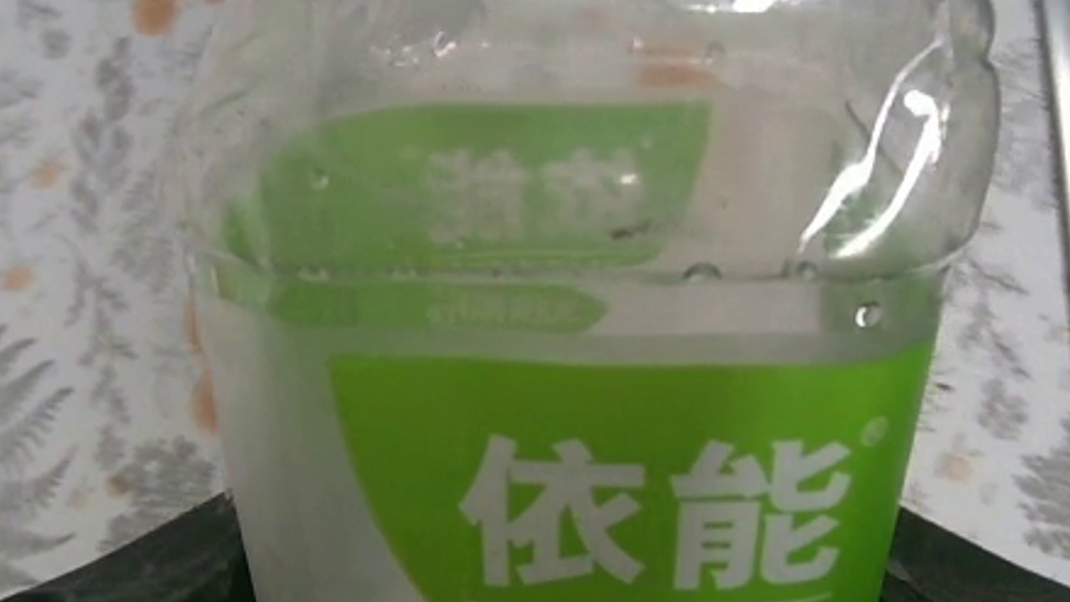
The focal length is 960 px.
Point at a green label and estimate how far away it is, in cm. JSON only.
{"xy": [651, 544], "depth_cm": 6.6}
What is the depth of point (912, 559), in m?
0.086
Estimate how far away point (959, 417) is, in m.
0.364
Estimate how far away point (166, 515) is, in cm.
45.3
